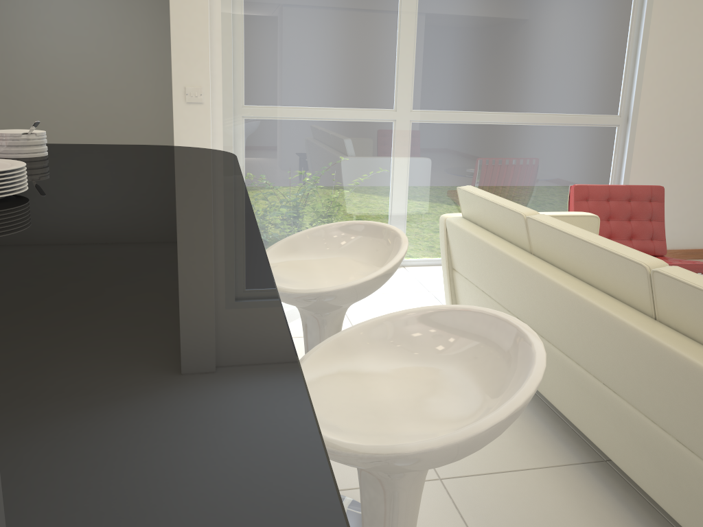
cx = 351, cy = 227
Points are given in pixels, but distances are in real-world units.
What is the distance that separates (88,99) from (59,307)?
826cm

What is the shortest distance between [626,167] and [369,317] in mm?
2830

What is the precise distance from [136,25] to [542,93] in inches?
215

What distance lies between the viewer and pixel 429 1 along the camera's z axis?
4605 millimetres

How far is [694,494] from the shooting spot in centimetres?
174

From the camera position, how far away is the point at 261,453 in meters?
0.34

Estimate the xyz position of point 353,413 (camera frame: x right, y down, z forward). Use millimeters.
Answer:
(3, 307, 1002)

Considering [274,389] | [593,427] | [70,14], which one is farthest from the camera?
[70,14]

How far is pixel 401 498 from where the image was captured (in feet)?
3.38

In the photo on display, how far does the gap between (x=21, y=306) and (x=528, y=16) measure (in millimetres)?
4897

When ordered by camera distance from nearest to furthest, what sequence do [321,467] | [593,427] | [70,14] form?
[321,467] → [593,427] → [70,14]

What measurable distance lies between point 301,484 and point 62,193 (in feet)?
3.11

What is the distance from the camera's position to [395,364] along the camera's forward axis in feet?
3.88

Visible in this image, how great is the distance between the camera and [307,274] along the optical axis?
1.75 m

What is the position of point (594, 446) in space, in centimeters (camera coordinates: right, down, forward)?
(101, 91, 253)

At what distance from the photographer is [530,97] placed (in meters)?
4.95

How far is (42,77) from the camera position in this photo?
779 centimetres

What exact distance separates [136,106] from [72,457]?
331 inches

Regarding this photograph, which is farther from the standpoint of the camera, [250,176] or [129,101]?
[129,101]

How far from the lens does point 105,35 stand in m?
7.83

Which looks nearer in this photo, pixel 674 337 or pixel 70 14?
pixel 674 337

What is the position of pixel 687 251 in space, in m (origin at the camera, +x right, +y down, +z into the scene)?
(3.06, 0.22, 5.53)
